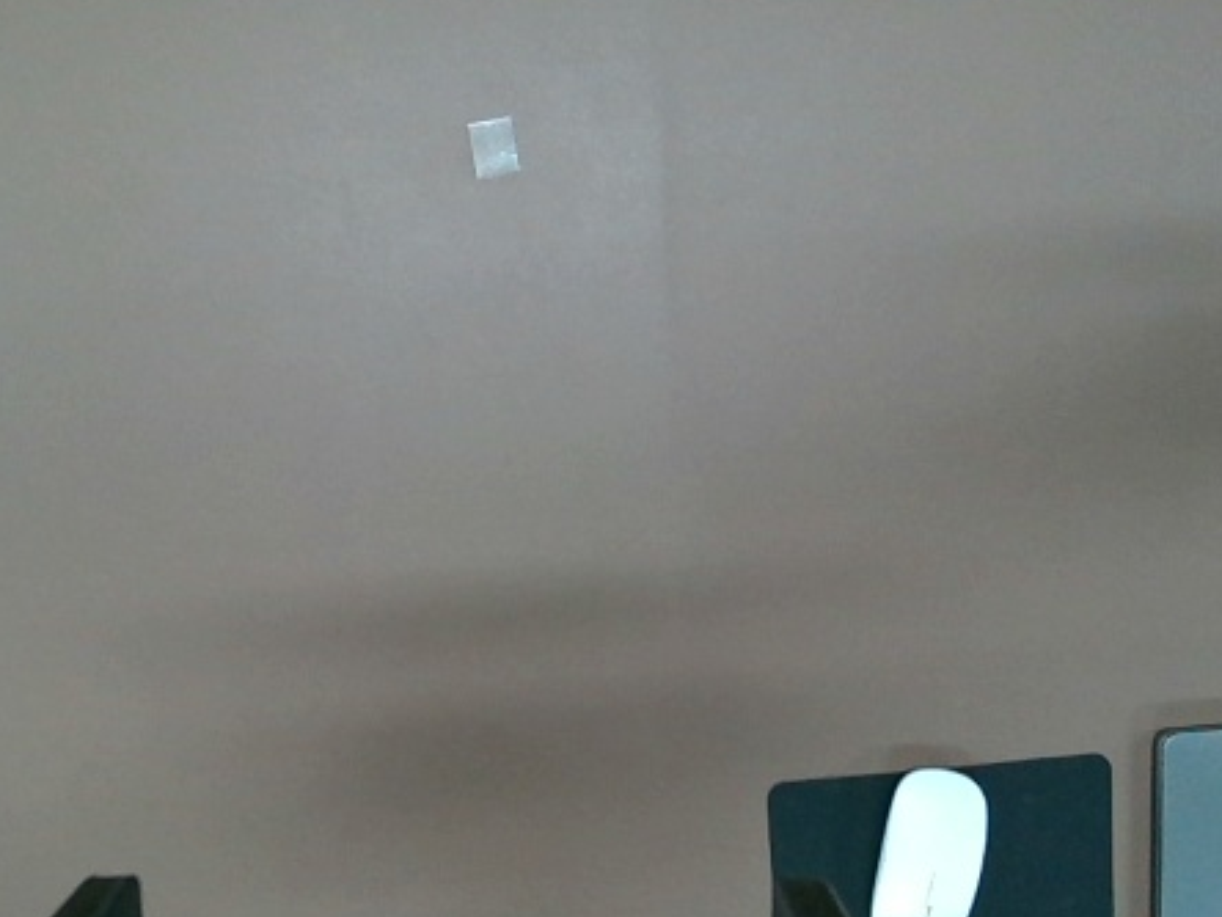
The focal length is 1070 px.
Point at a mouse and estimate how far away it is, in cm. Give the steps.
Location: (937, 830)
Endpoints: (881, 849), (981, 869)
Size in pixels = √((981 − 881)² + (869 − 849)²) = 102 px
Actual size ≈ 6.1 cm
Depth = focal length × actual size ÷ size in pixels = 1070 × 6.1 ÷ 102 = 64.0 cm
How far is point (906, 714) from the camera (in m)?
0.63
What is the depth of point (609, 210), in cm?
58.9
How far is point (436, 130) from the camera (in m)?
0.58
